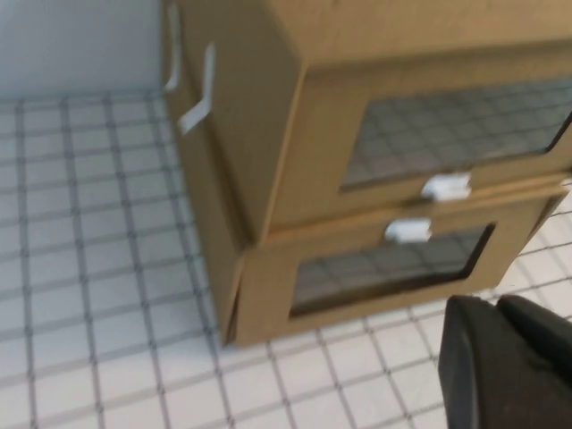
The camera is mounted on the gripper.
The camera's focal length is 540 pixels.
**Question:** How much distance separates the camera from the table near (89, 269)? Use millimetres. Reply in plain English.
**Answer:** The depth is 474 millimeters.

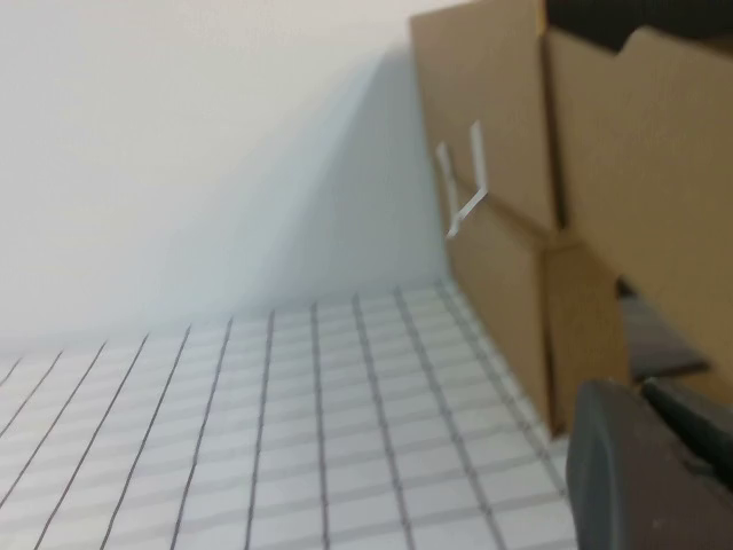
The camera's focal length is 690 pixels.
**Question:** How much distance separates the camera from the plain white wall near (173, 138)? Use millimetres. Reply in plain English.
**Answer:** The depth is 664 millimeters.

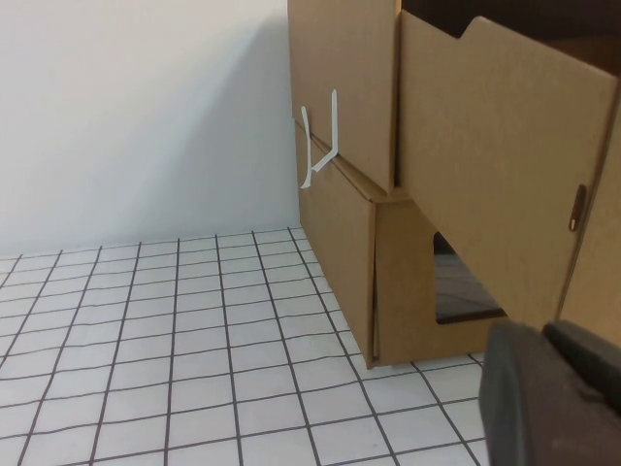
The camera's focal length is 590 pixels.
**Question:** How much distance separates the camera from the pale wall near (147, 116)? Use millimetres. Reply in plain English.
**Answer:** The depth is 666 millimeters.

